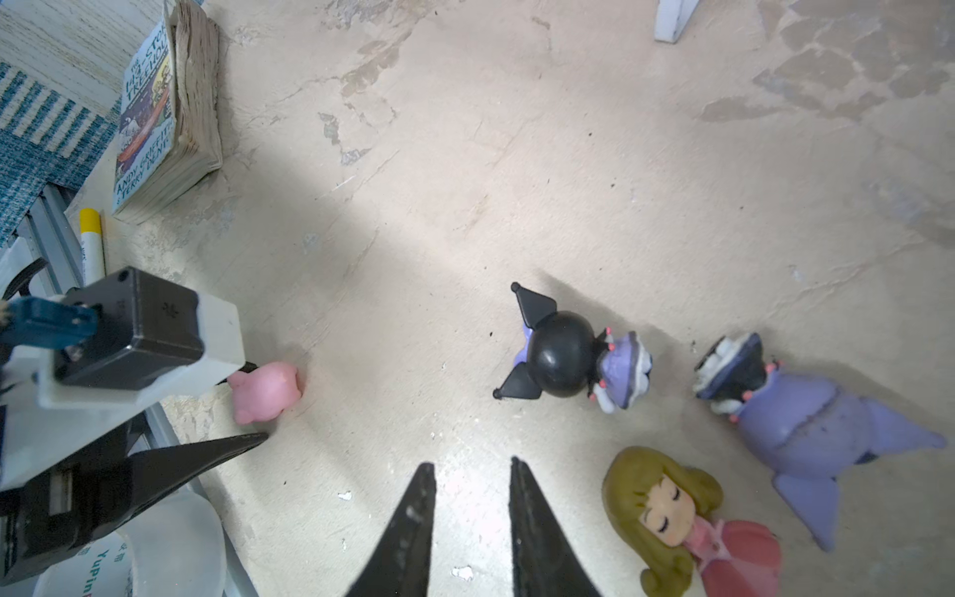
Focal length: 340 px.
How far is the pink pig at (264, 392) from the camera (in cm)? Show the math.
True size ≈ 3.3 cm
Edge pixels: (260, 367), (270, 419)
Apparent size = √((270 − 260)² + (419 − 367)²) = 53 px
Depth = focal length × true size ÷ apparent size = 340 × 3.3 ÷ 53 = 21.2 cm
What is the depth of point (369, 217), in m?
0.243
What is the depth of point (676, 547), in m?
0.119
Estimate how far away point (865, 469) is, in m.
0.130
